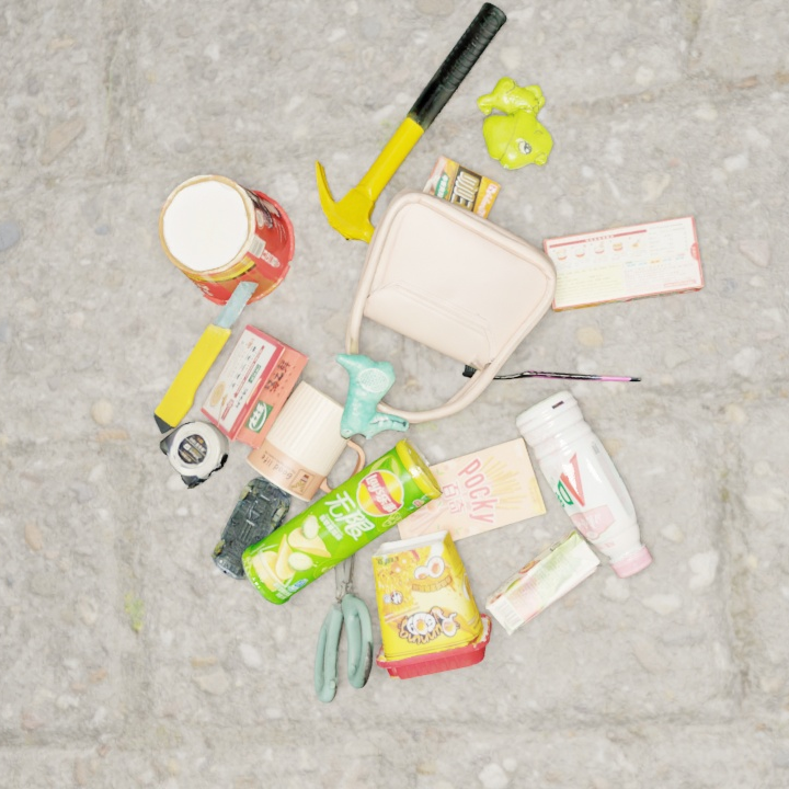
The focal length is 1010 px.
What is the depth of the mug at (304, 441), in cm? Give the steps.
Edges: (334, 399), (275, 485)
Real size across the line of sight: about 11.3 cm
Size in pixels = sqrt((334 - 275)^2 + (485 - 399)^2) = 104 px
Depth = focal length * real size / size in pixels = 1010 * 11.3 / 104 = 109.7 cm
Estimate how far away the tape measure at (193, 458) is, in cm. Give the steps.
Edges: (171, 428), (207, 479)
Real size across the line of sight: about 7.0 cm
Size in pixels = sqrt((207 - 171)^2 + (479 - 428)^2) = 62 px
Depth = focal length * real size / size in pixels = 1010 * 7.0 / 62 = 114.0 cm
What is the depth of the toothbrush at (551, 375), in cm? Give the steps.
Edges: (463, 369), (638, 382)
Real size across the line of sight: about 18.8 cm
Size in pixels = sqrt((638 - 463)^2 + (382 - 369)^2) = 175 px
Depth = focal length * real size / size in pixels = 1010 * 18.8 / 175 = 108.5 cm
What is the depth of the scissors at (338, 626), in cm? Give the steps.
Edges: (344, 560), (334, 698)
Real size across the line of sight: about 14.4 cm
Size in pixels = sqrt((344 - 334)^2 + (698 - 560)^2) = 138 px
Depth = focal length * real size / size in pixels = 1010 * 14.4 / 138 = 105.4 cm
